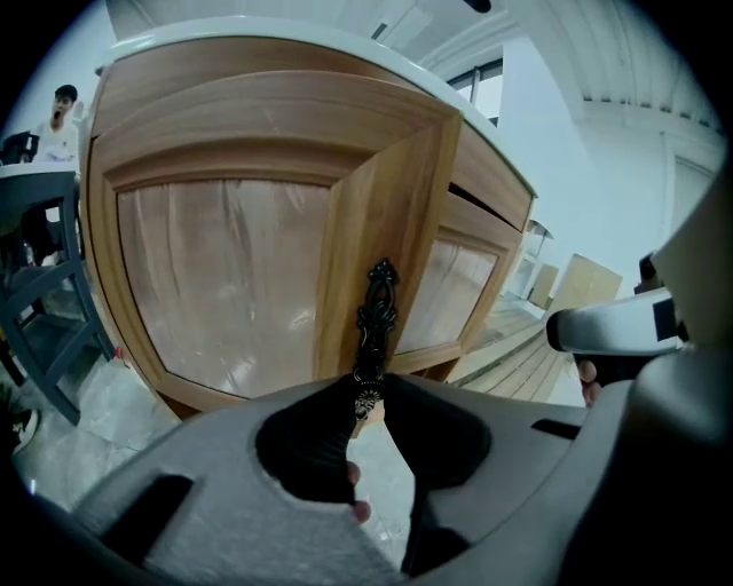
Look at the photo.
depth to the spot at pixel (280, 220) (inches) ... 5
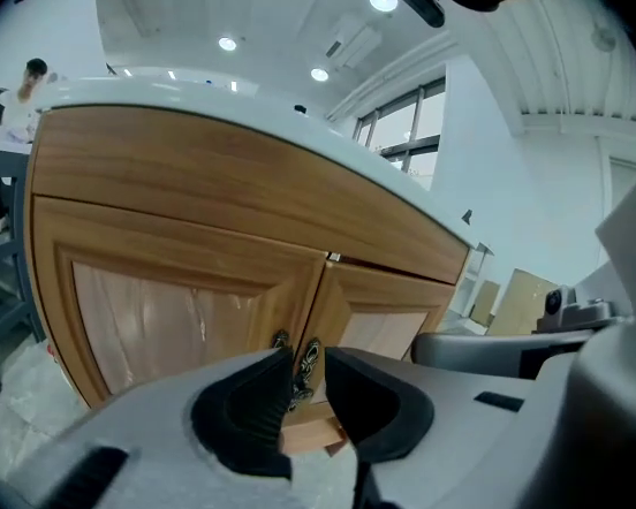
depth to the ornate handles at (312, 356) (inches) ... 7
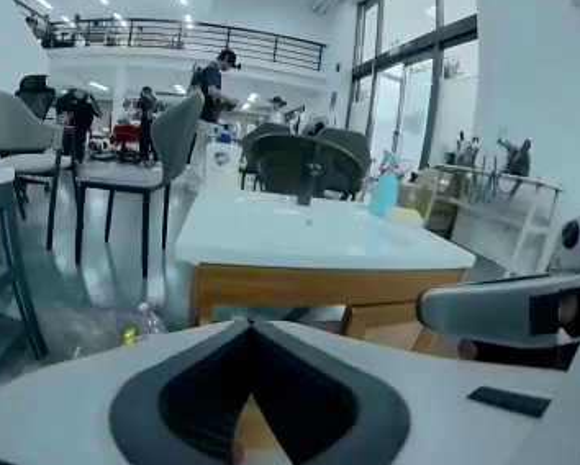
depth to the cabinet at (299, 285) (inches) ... 16
